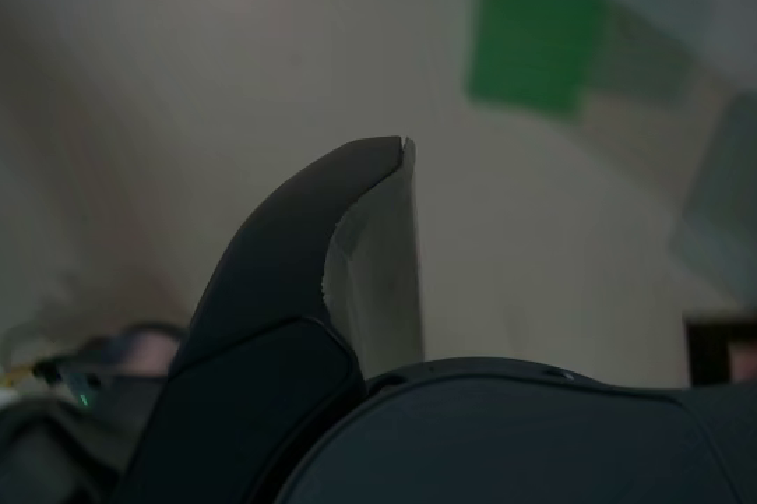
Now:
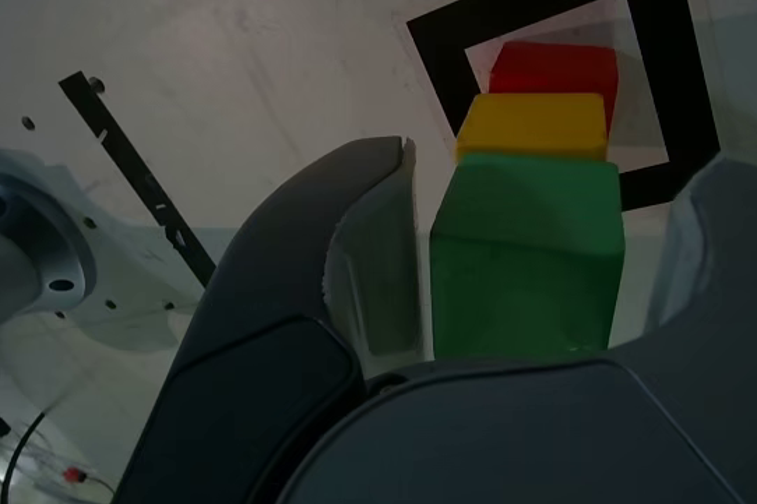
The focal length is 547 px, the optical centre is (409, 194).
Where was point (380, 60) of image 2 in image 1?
[645, 352]
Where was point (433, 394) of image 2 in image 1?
on the gripper
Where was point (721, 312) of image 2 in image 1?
on the gripper
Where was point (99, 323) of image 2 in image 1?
hidden
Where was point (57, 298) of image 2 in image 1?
hidden
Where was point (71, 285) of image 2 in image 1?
hidden
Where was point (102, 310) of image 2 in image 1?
hidden
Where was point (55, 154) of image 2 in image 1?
hidden
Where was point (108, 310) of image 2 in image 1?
hidden
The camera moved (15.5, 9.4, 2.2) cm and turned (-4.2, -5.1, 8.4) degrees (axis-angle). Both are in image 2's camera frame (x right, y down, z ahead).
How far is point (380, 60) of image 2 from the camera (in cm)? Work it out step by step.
In image 1: (645, 352)
Lens distortion: small
Corrected for the turn = (645, 352) rotated by (4.2, 5.1, -8.4) degrees = (719, 275)
Disparity in x = 719 - 380 = 339 px
Pixels from centre = 719 - 409 = 310 px
Depth = (focal length * move right - pixels from centre * move ahead) / disparity = (547 * 15.5 - 310 * 2.2) / 339 = (8478.5 - 682) / 339 = 7796.5 / 339 = 23.0 cm
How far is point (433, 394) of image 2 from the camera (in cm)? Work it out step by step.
In image 1: it moves with the camera, so can't triangulate
Depth ~ 6.0 cm
